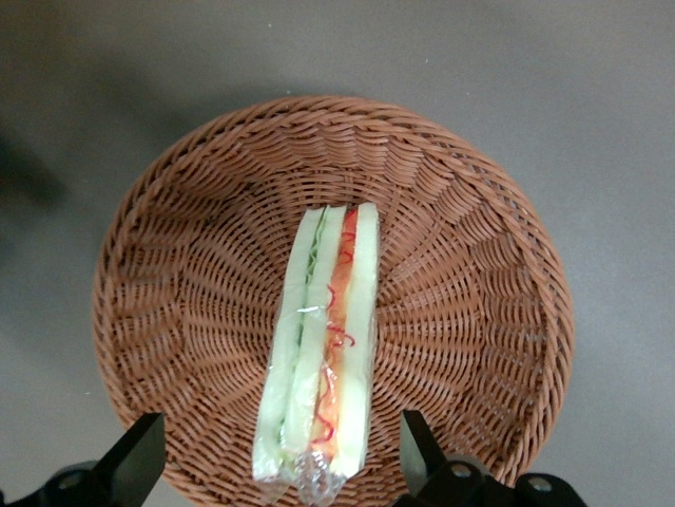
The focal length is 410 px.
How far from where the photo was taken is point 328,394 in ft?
0.613

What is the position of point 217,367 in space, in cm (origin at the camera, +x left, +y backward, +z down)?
(9.1, -30.3, 8.0)

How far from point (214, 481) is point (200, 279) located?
14.2 cm

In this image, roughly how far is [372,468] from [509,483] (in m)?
0.099

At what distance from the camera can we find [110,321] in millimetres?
259

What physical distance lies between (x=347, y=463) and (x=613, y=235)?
226mm

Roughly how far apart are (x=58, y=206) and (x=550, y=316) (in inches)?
13.54

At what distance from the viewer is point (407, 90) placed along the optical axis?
264 millimetres

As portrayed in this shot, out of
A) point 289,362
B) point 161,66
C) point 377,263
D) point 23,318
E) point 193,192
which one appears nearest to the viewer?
point 289,362

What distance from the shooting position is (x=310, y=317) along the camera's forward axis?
0.207 m

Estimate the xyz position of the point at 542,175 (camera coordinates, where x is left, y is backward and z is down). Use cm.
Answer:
(-13.2, -26.6, -5.4)

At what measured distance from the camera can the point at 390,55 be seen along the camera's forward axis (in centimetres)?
26.1

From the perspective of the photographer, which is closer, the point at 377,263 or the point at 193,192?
the point at 377,263

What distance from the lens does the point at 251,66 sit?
0.271 m

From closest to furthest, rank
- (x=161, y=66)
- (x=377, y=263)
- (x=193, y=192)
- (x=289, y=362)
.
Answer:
(x=289, y=362), (x=377, y=263), (x=193, y=192), (x=161, y=66)

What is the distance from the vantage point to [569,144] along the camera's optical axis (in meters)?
0.260

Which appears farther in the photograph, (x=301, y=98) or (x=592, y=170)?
(x=592, y=170)

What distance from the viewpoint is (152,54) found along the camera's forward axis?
276mm

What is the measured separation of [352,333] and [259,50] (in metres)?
0.195

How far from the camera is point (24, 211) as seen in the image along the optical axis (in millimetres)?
309

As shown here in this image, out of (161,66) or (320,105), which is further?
(161,66)

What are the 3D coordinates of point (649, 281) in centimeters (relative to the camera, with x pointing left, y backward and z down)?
(-20.7, -27.2, 1.5)

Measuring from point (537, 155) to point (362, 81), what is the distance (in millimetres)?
123
